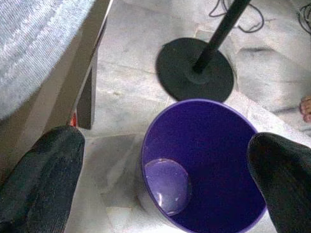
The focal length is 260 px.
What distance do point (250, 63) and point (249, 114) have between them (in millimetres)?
224

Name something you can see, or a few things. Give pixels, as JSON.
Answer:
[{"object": "purple bin", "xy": [208, 164]}, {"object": "dark chair leg", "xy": [87, 91]}]

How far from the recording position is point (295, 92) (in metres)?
1.037

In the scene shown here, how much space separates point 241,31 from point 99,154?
2.505 feet

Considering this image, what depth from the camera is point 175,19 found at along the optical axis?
1.011m

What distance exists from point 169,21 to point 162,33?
0.233 ft

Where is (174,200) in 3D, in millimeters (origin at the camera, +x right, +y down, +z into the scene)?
(53, 241, 736)

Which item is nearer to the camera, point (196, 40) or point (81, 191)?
point (81, 191)

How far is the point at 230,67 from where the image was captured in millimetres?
964

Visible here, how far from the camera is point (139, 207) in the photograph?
2.362ft

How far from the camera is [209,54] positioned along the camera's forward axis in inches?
32.74

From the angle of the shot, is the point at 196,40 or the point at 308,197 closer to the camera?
the point at 308,197

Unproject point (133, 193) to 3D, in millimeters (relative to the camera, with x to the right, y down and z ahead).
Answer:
(-64, 220, 731)

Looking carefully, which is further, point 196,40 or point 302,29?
point 302,29

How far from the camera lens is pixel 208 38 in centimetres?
102.1

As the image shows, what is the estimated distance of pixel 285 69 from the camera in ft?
3.504

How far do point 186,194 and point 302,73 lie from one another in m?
0.737

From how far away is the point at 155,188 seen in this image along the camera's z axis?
2.422ft
